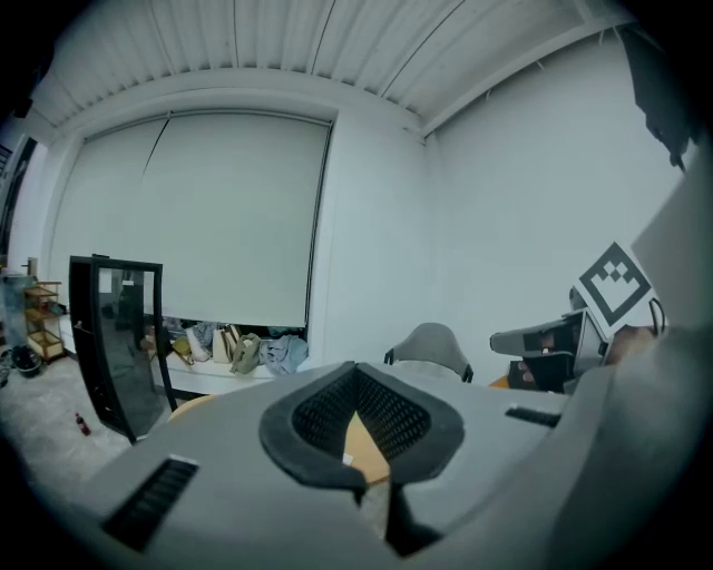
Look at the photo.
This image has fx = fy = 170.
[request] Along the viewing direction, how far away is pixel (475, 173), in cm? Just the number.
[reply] 112
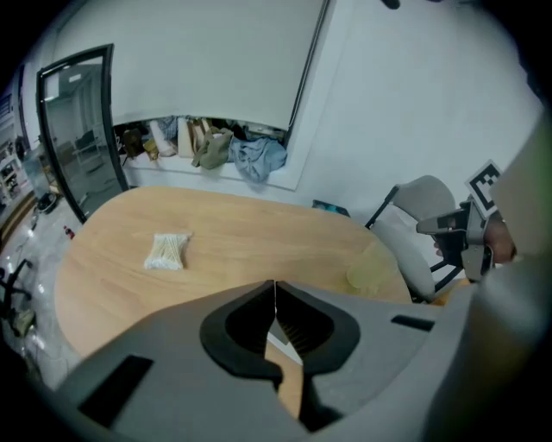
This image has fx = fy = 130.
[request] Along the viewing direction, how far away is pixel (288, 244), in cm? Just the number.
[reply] 30
